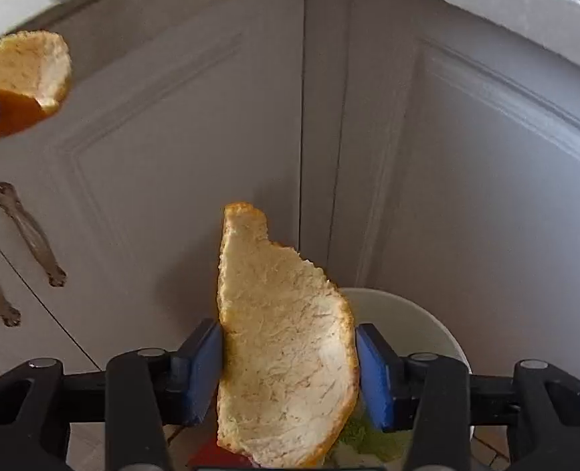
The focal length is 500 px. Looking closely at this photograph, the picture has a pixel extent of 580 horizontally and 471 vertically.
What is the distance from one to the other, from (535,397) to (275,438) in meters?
0.071

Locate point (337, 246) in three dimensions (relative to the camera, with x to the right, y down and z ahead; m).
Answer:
(0.073, 0.017, 0.769)

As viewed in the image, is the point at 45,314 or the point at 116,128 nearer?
the point at 116,128

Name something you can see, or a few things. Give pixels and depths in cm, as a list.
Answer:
- white bin (430, 328): 50.6 cm

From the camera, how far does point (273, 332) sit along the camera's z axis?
139 mm

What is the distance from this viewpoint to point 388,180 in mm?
581

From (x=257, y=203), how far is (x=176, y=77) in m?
0.271

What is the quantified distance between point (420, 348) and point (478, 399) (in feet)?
1.555

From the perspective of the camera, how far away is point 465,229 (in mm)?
536

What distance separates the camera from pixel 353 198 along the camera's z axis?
65.4 centimetres

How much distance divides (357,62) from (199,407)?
0.450 metres

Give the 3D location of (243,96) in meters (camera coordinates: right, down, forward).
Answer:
(-0.048, -0.144, 0.501)

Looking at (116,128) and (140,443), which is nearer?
(140,443)

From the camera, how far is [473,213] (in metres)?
0.509

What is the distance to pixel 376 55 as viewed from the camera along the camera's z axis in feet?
1.518

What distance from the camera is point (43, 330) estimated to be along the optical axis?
0.452 meters

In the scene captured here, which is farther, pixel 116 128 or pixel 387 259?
pixel 387 259

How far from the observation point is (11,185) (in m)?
0.331
